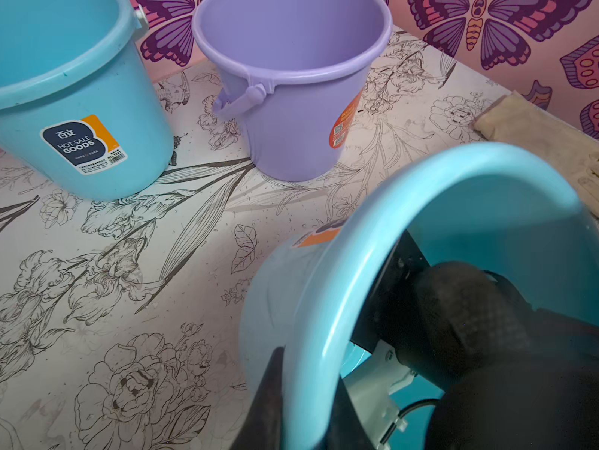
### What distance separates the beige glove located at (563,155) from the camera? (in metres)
0.399

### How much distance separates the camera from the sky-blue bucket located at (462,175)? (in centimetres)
7.8

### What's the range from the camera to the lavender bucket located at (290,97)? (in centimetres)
24.0

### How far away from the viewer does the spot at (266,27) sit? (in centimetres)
33.3

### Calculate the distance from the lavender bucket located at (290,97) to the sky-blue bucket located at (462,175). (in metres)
0.199

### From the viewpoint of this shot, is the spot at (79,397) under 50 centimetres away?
yes

